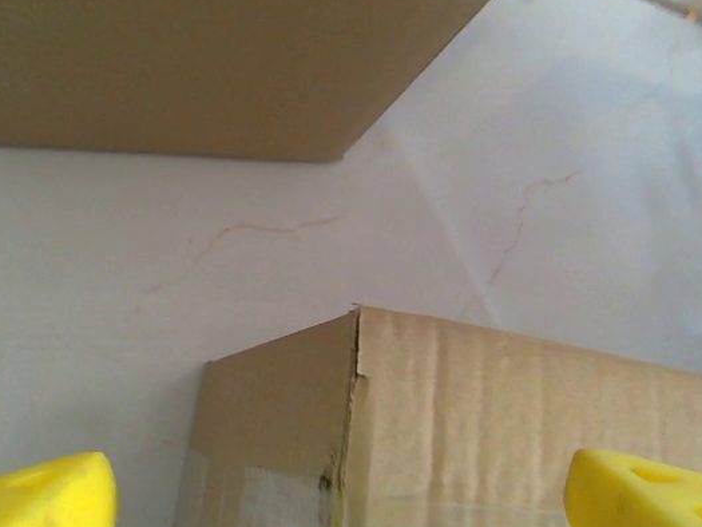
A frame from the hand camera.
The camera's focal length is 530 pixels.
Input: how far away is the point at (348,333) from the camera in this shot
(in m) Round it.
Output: In camera coordinates, the point at (348,333) has a depth of 0.13 m.
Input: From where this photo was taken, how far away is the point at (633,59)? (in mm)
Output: The point at (633,59) appears at a camera distance of 522 mm.
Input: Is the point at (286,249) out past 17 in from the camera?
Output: no
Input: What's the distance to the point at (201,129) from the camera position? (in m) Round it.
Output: In camera coordinates, the point at (201,129) has a depth of 0.26 m.
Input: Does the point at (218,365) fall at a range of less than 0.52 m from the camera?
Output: yes
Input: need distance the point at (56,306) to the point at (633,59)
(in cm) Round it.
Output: The straight-line distance between the point at (56,306) and the point at (633,59) is 54 cm.
